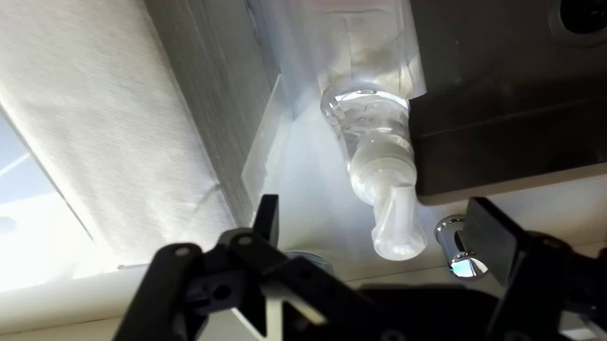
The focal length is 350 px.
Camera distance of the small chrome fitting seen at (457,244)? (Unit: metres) It's about 0.369 m away.
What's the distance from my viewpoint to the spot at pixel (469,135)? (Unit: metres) I'd say 0.503 m.
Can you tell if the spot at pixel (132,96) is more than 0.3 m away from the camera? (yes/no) no
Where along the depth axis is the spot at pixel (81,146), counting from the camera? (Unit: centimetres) 15.4 cm.
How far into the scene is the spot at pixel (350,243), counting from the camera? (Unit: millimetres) Roughly 416 mm.
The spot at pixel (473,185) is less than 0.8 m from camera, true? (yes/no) yes
